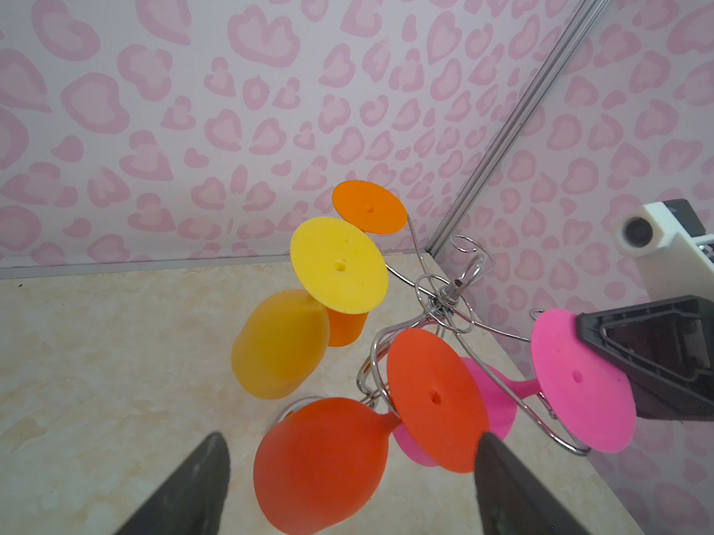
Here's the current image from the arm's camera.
(1) Give me the depth of the point at (x=568, y=307). Tell me briefly.
Solution: Approximately 76.3 centimeters.
(2) Please report the distance between the lens and the point at (x=527, y=201). Tell me briefly.
Solution: It's roughly 81.4 centimeters from the lens.
(3) Please compare the point at (x=196, y=39) and the point at (x=608, y=390) and say which is nearer to the camera. Tell me briefly.
Solution: The point at (x=608, y=390), I think.
(4) Find the difference in distance from the camera, the point at (x=42, y=410) versus the point at (x=618, y=243). Tell me briefly.
Solution: Close to 11.3 centimeters.
